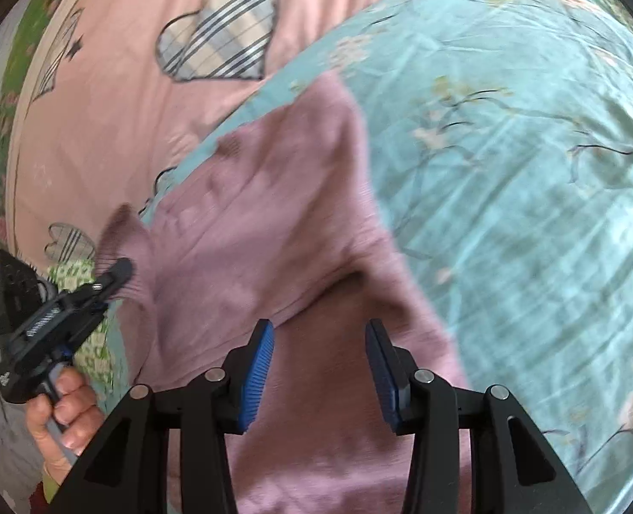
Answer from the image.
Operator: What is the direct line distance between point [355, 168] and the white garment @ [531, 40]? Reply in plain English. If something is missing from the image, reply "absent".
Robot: absent
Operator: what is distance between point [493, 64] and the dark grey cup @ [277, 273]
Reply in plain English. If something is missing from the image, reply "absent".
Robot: absent
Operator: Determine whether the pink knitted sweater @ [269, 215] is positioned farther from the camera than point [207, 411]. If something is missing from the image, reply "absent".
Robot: yes
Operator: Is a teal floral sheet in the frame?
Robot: yes
